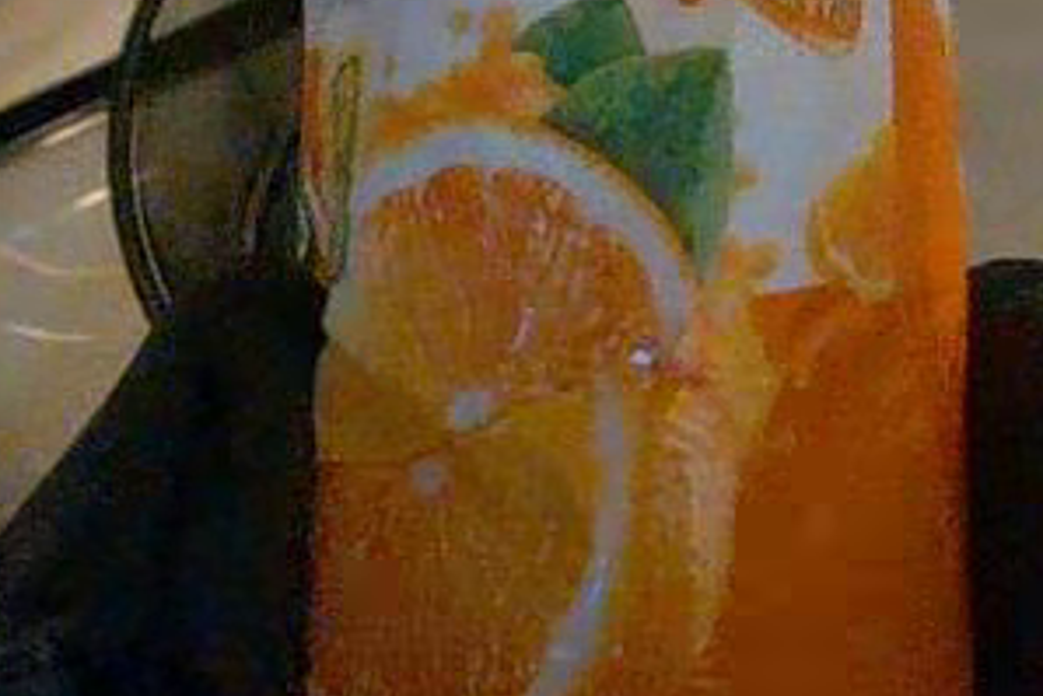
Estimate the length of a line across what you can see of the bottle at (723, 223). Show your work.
Actual size: about 3.8 cm
Endpoints: (316, 223), (964, 223)
Size in pixels = 964 - 316 = 648 px
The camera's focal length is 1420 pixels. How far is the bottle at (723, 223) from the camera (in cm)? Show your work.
Distance from the camera = focal length * actual size / size in pixels = 1420 * 3.8 / 648 = 8.3 cm
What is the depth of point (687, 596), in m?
0.073
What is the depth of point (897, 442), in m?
0.077
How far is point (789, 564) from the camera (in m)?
0.074
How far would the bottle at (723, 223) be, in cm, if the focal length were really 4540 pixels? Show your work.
Distance from the camera = focal length * actual size / size in pixels = 4540 * 3.8 / 648 = 26.6 cm
